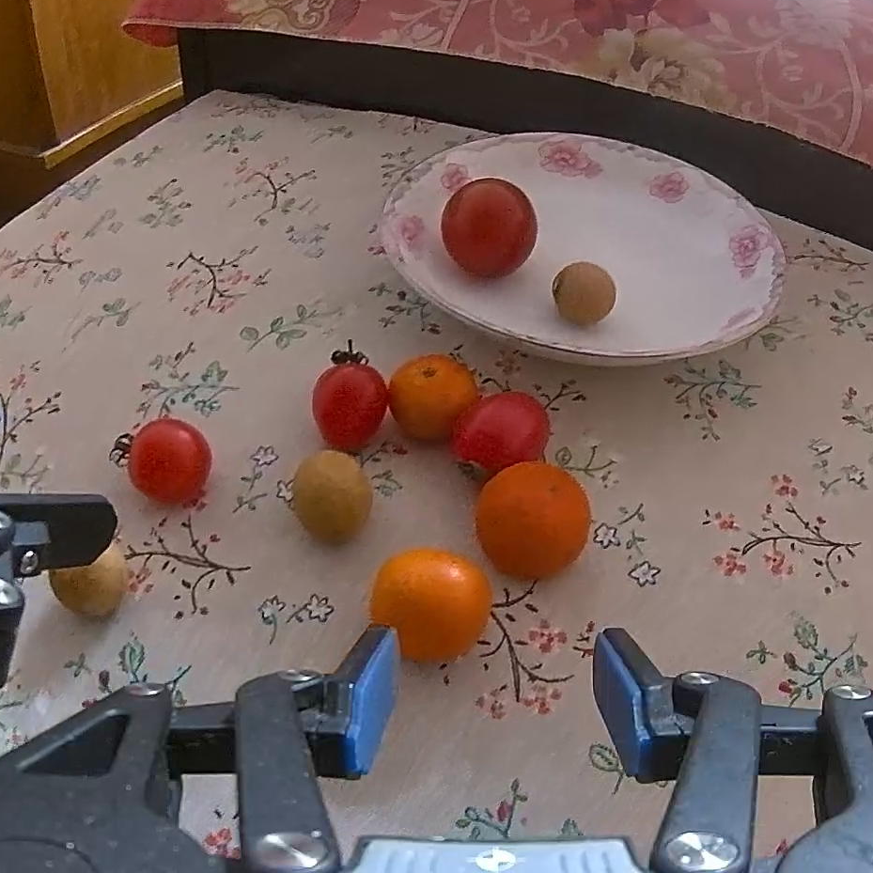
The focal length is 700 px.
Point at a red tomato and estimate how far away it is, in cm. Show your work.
Pixel: (488, 226)
Edges: (446, 250), (533, 206)
Span in the image = sqrt((533 - 446)**2 + (250 - 206)**2) = 97 px
Physical span ~ 4.1 cm
Depth = focal length * physical span / span in the image = 700 * 4.1 / 97 = 29.6 cm
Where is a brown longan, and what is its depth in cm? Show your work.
Pixel: (585, 294)
Edges: (553, 279), (612, 308)
Span in the image = sqrt((612 - 553)**2 + (308 - 279)**2) = 66 px
Physical span ~ 2.7 cm
Depth = focal length * physical span / span in the image = 700 * 2.7 / 66 = 28.6 cm
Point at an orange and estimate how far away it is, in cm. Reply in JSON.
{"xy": [432, 604], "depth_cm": 18.4}
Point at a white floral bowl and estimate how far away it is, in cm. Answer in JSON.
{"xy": [696, 205], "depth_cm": 32.7}
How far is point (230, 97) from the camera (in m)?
0.429
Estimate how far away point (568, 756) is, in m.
0.184
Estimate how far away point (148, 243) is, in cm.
31.6
